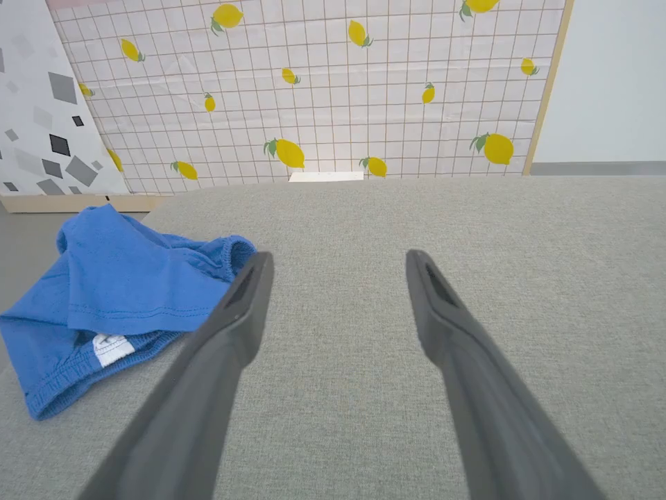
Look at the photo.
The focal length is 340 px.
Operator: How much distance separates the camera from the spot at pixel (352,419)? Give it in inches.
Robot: 8.7
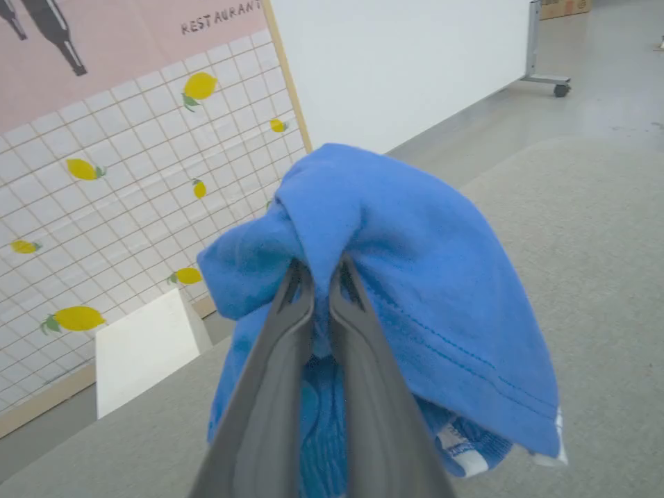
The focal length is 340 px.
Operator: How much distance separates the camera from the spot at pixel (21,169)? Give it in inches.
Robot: 21.7
